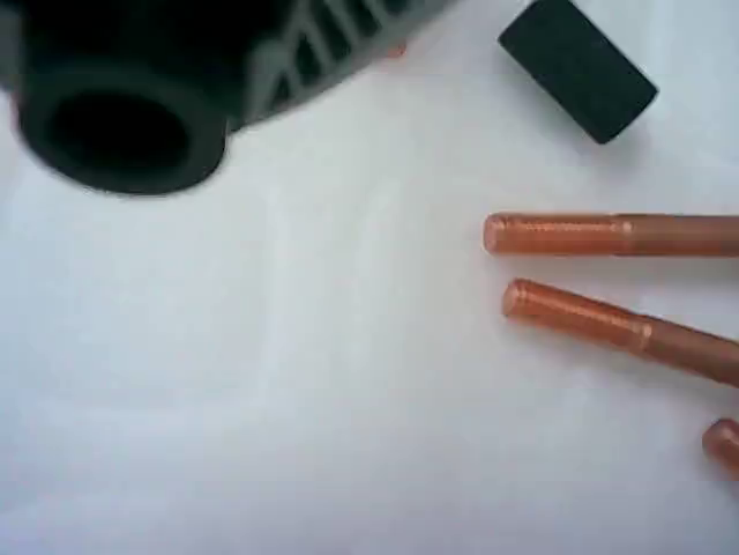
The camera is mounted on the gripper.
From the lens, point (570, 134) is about 8.7in away.
